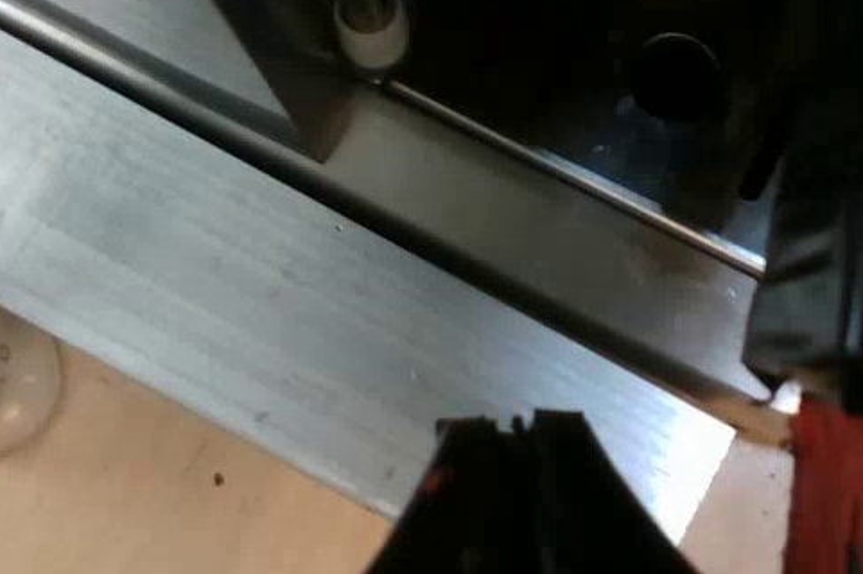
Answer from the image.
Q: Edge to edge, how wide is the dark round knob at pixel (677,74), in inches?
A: Edge to edge, the dark round knob at pixel (677,74) spans 0.8 inches.
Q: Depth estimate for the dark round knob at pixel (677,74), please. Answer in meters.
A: From the lens, the dark round knob at pixel (677,74) is about 0.226 meters away.
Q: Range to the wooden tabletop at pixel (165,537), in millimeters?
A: The camera sees the wooden tabletop at pixel (165,537) at a depth of 264 millimeters.
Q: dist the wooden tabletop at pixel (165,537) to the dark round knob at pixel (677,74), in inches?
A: Going straight from the wooden tabletop at pixel (165,537) to the dark round knob at pixel (677,74) covers 6.4 inches.
